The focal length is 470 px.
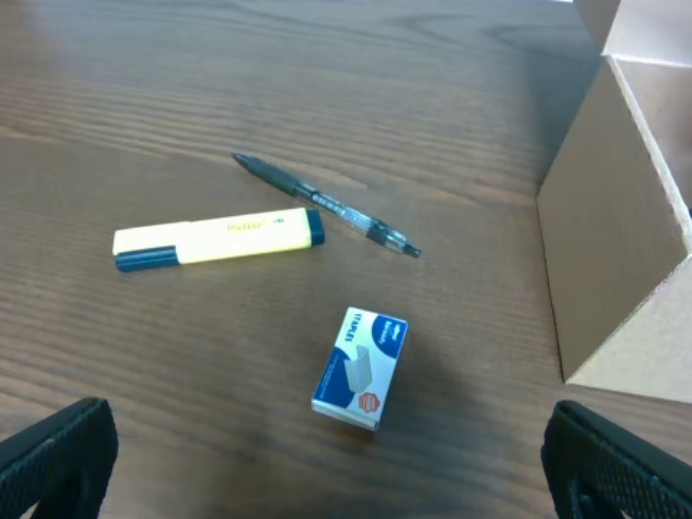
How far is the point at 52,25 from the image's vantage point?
0.432 m

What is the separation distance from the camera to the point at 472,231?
0.293 metres

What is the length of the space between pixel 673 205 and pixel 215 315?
20.4cm

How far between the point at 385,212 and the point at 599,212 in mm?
121

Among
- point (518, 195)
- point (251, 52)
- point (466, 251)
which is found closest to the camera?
point (466, 251)

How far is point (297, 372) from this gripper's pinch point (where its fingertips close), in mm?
135

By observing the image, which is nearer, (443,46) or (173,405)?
(173,405)

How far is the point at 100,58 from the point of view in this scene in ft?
1.304

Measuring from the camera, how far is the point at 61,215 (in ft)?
0.922

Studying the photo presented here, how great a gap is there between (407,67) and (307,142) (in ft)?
0.450

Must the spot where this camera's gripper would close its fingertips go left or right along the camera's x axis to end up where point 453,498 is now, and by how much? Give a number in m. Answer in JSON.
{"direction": "right", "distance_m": 0.050}

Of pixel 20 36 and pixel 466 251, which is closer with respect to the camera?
pixel 466 251

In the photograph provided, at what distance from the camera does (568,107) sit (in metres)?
0.386

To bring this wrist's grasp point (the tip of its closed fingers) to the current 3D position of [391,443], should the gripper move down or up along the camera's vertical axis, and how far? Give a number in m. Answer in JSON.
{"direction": "down", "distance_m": 0.048}

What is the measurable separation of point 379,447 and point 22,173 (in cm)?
28.8

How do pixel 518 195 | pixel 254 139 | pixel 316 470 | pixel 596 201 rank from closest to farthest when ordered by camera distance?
pixel 316 470 → pixel 596 201 → pixel 518 195 → pixel 254 139

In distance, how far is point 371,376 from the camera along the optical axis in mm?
210

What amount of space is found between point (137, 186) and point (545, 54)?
0.378 meters

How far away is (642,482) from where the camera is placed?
6.9cm

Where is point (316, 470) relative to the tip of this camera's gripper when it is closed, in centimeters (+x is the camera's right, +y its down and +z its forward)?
(-0.8, 5.7, 10.4)

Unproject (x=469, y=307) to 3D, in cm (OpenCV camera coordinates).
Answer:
(6.6, 2.6, 25.7)

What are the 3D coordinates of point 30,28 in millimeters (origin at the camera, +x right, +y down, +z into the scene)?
(-298, -219, 426)

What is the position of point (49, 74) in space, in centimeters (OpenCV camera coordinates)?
(-24.8, -15.5, 37.9)

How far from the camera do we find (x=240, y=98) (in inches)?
14.52

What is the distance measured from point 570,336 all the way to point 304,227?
0.148 m

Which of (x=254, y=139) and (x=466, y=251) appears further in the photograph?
(x=254, y=139)

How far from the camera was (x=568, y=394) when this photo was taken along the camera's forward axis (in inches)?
9.01
